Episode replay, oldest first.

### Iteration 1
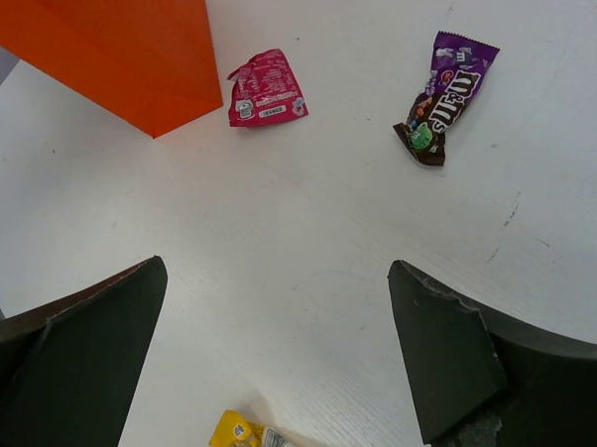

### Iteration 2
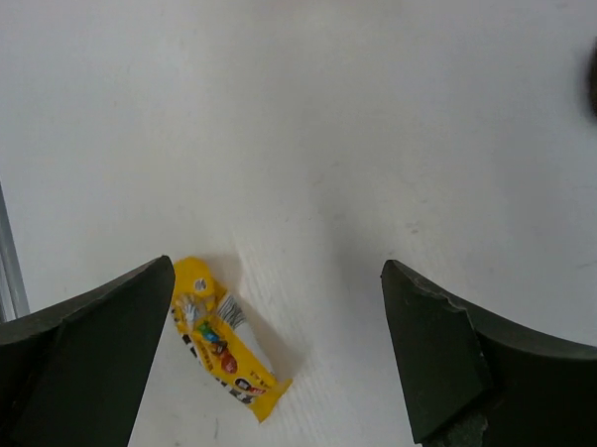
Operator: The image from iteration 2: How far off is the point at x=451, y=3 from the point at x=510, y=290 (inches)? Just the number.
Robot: 8.5
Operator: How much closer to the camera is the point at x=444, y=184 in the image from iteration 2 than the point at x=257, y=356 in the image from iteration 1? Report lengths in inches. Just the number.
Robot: 3.9
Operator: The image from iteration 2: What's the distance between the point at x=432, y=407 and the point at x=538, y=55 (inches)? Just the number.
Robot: 11.1
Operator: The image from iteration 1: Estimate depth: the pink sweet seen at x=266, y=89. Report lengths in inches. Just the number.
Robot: 17.9
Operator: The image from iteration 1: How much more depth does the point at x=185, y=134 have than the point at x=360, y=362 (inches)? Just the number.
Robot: 6.1
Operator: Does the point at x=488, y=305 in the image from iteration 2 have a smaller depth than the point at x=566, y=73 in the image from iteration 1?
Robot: yes
